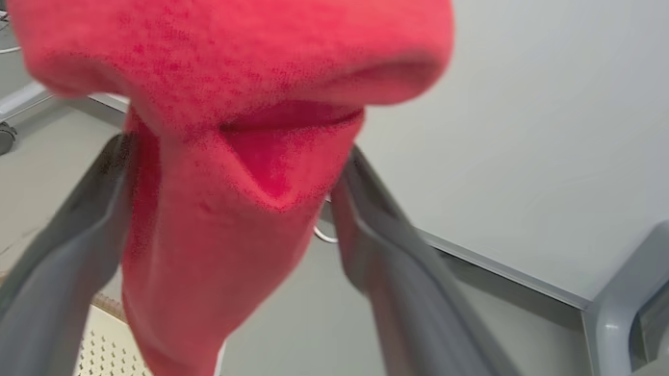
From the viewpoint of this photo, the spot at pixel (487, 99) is 608 mm away.
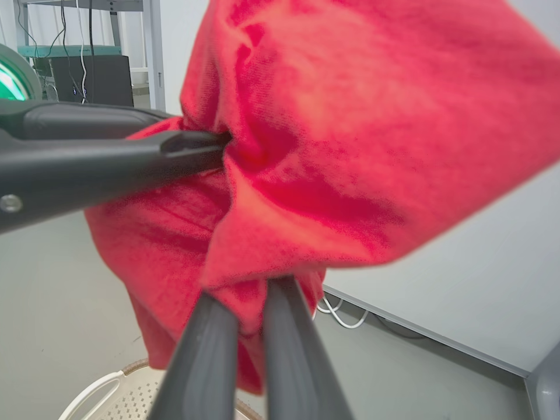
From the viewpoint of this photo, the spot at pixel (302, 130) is 65 mm away.
